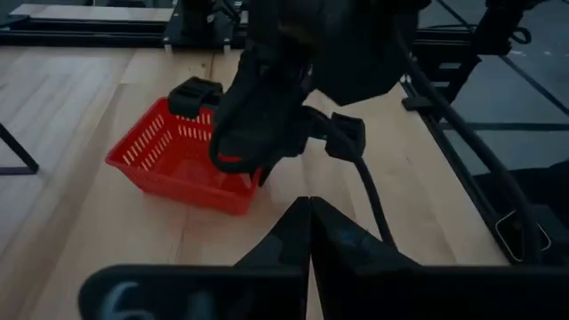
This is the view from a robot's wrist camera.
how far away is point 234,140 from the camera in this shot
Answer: 20.6 cm
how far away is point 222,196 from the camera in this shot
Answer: 28.9 cm
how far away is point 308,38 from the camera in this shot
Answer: 15.5 cm
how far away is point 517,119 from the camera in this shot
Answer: 211.8 cm
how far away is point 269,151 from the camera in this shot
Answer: 20.8 cm
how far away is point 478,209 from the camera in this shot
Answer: 35.7 cm
